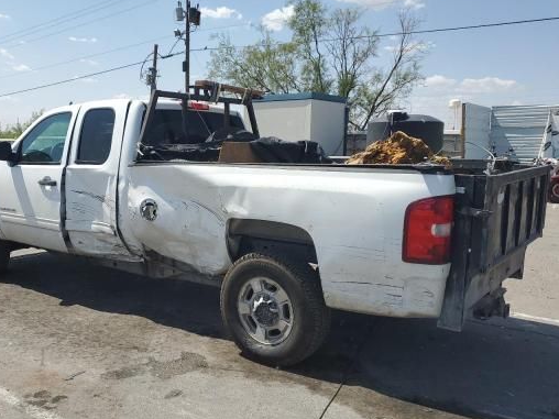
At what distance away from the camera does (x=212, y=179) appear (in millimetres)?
4323

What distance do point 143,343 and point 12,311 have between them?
1.64m

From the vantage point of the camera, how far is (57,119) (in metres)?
5.78

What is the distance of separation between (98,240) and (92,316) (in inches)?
29.9

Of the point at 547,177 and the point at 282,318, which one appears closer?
the point at 282,318

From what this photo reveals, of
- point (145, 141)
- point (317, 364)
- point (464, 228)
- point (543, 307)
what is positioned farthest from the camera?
point (543, 307)

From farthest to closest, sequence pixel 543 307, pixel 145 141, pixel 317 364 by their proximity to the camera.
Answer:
pixel 543 307 → pixel 145 141 → pixel 317 364

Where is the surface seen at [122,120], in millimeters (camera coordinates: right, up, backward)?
(-1407, 799, -5105)

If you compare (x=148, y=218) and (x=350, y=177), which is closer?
(x=350, y=177)

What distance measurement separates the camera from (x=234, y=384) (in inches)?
155

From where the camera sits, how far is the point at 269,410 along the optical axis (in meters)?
3.57

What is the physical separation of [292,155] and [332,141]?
46.0 ft

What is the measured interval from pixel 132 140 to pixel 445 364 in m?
3.17

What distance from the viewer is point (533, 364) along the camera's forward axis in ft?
14.7

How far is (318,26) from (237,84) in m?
6.64

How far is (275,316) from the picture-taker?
4171 mm

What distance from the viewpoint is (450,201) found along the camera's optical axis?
11.4ft

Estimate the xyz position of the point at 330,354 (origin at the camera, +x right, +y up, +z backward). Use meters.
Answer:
(0.40, -1.15, -4.52)

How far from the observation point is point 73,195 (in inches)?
210

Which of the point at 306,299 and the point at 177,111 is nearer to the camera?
the point at 306,299

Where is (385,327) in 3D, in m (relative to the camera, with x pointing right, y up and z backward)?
(0.95, -1.06, -5.18)

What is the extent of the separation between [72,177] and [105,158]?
45 cm

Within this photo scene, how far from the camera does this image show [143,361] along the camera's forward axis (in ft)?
14.1
